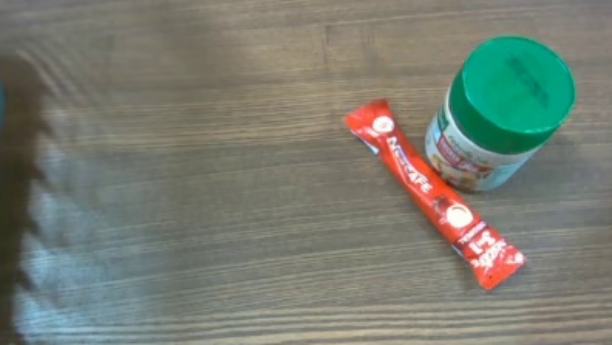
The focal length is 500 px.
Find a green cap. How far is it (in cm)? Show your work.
Pixel: (513, 90)
Opposite edges: (476, 141), (546, 48)
Apparent span = √((546 − 476)² + (141 − 48)²) = 116 px
Actual span ≈ 6.8 cm
Distance = focal length × actual span / apparent span = 500 × 6.8 / 116 = 29.3 cm
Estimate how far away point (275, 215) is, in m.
0.343
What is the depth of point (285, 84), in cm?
37.6
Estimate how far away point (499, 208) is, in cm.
35.0
